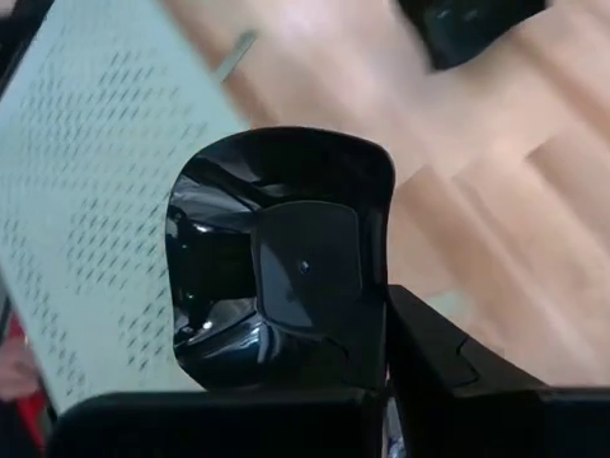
> From where the camera stands, is the point at (x=202, y=173) or the point at (x=446, y=336) closer?
It looks like the point at (x=446, y=336) is nearer.
> Quick one: the point at (x=553, y=163) nearer the lens than the point at (x=372, y=24)?
Yes
> how far is the point at (x=253, y=41) from the point at (x=446, y=336) in real life
Use metres.
About 0.39 metres apart.
> Work out how far the point at (x=372, y=24) is from the point at (x=202, y=173). Use metres.
My estimate is 0.27 metres.
